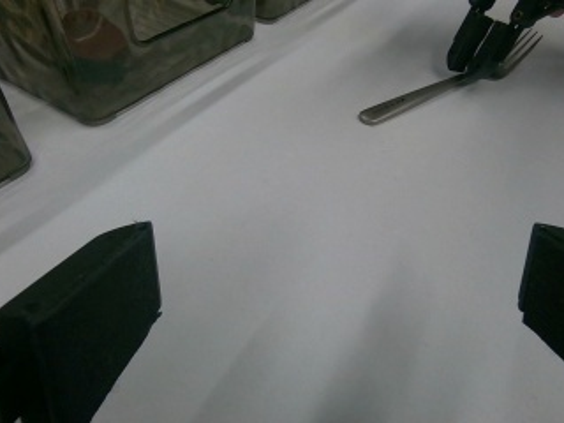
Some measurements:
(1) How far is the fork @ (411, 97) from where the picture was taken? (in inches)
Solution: about 10.0 in
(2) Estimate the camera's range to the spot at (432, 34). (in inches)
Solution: about 13.2 in
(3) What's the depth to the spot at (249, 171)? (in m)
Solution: about 0.196 m
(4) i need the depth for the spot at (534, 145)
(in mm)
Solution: about 236 mm
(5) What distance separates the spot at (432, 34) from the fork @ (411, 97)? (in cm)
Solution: about 12.4 cm
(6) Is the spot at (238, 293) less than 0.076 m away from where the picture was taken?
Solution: no
